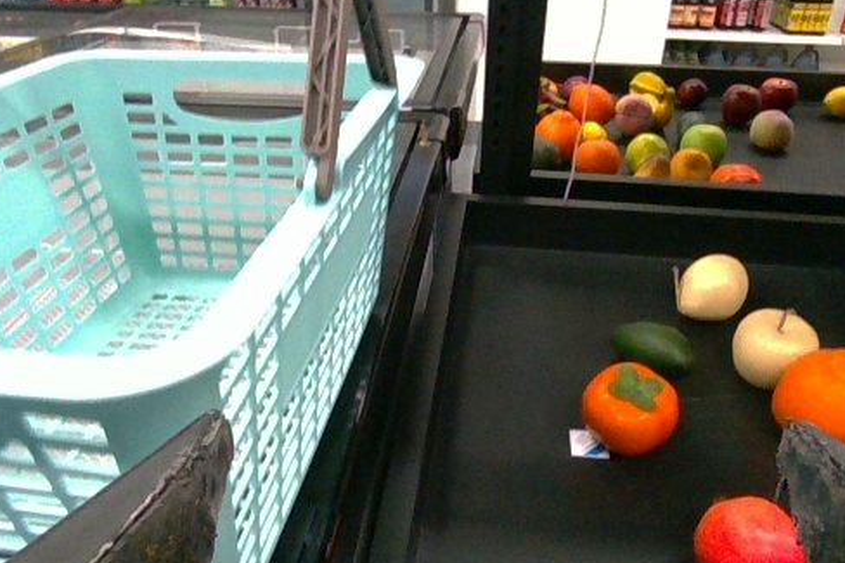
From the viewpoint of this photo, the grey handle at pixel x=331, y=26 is 25.5 cm away.
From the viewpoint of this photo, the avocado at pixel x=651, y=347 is 71.7 cm away.
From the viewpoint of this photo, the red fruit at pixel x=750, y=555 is 48.5 cm away.
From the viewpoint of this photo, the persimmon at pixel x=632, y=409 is 61.3 cm away.
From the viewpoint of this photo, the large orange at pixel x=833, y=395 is 61.8 cm away.
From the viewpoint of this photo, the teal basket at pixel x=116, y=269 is 51.8 cm away.
